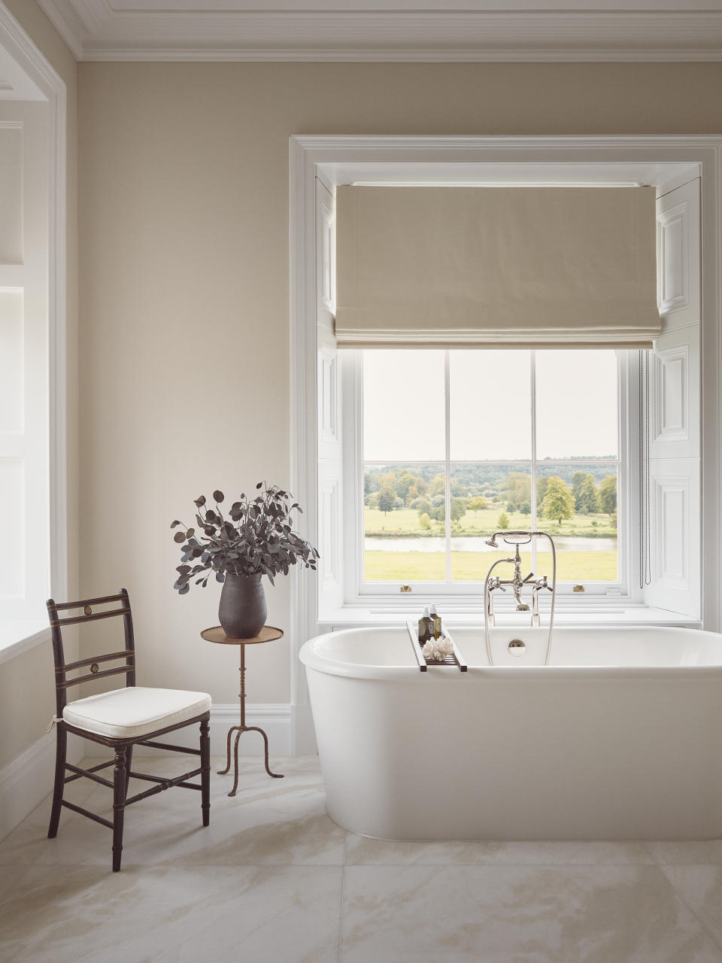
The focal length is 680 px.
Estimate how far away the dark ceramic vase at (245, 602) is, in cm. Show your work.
Opposite edges: (242, 575), (242, 639)
Real span ≈ 23.9 cm
Span in pixels = 639 - 575 = 64 px
Depth = focal length × real span / span in pixels = 680 × 23.9 / 64 = 253.9 cm
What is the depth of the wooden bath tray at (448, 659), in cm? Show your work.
Opposite edges: (407, 620), (467, 671)
Real span ≈ 25.5 cm
Span in pixels = √((467 - 407)² + (671 - 620)²) = 79 px
Depth = focal length × real span / span in pixels = 680 × 25.5 / 79 = 219.5 cm
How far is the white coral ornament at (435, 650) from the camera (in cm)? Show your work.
Opposite edges: (421, 648), (453, 648)
Real span ≈ 10.8 cm
Span in pixels = 453 - 421 = 32 px
Depth = focal length × real span / span in pixels = 680 × 10.8 / 32 = 229.5 cm
